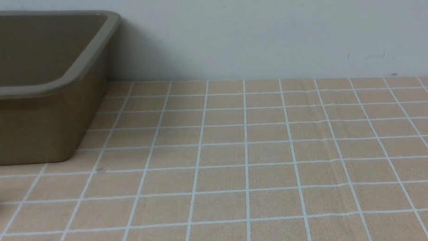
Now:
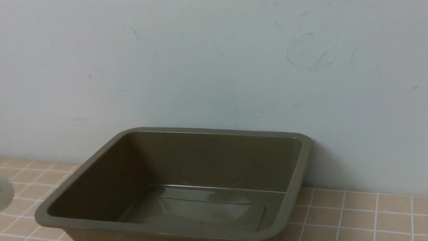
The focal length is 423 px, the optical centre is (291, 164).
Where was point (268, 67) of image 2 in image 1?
out of view
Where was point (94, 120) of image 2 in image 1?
out of view
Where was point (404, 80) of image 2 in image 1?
out of view
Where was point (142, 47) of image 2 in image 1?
out of view
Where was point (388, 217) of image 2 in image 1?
[218, 98]
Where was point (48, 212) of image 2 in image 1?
out of view
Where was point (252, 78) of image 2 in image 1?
out of view
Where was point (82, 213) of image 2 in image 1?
out of view
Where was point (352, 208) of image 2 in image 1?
[179, 95]
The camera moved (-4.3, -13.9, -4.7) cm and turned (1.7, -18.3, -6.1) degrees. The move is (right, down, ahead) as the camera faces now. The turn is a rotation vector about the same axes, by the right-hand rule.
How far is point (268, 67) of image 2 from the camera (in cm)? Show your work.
Same point in image 1: out of view, so can't triangulate
Depth by eye: about 55.5 cm
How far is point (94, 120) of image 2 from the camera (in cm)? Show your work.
Same point in image 1: out of view, so can't triangulate
Depth by eye: about 69.5 cm
